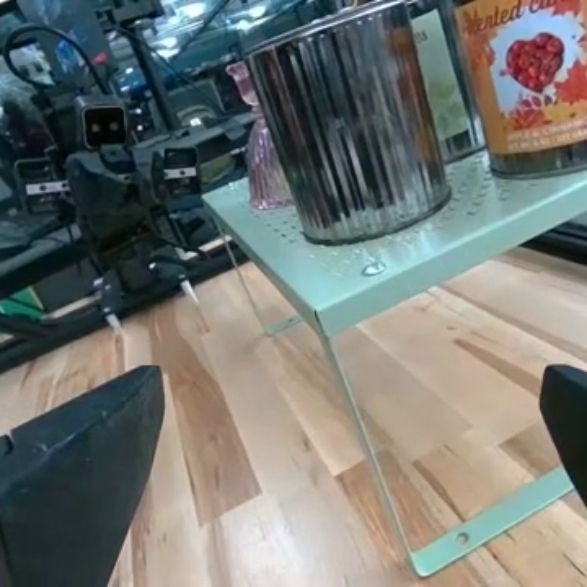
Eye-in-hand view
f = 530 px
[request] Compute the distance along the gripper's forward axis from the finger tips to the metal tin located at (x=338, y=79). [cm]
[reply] approx. 13.3 cm
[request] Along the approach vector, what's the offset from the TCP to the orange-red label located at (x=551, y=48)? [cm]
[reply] approx. 13.2 cm
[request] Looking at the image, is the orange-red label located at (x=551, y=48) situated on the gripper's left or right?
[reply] right
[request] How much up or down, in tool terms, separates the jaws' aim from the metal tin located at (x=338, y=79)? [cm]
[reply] 6.2 cm up
